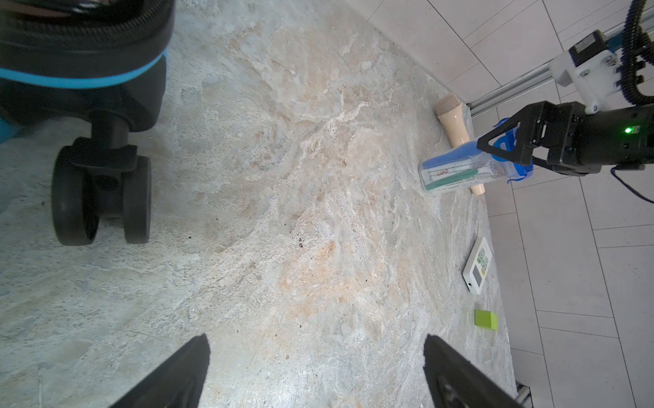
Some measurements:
(1) Gripper vs the wheel seen at <99, 198> in the camera picture: move up or move down to point straight at it? Reply in plain English.
Solution: It has to go up to point at the wheel seen at <99, 198>.
(2) Do you need to move left to be aligned with the wheel seen at <99, 198>? Reply YES or NO.
Solution: YES
